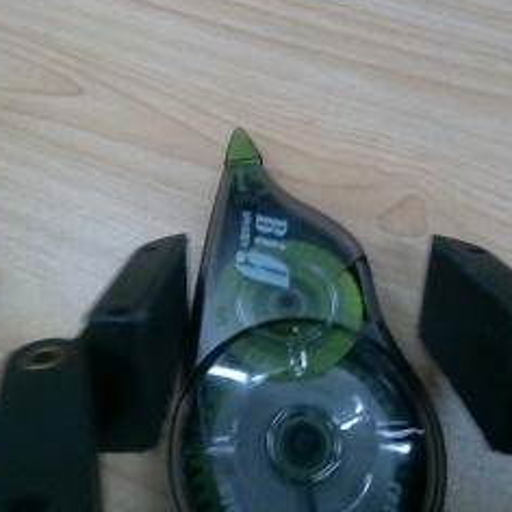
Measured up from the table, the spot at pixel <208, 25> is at 0.0 inches.
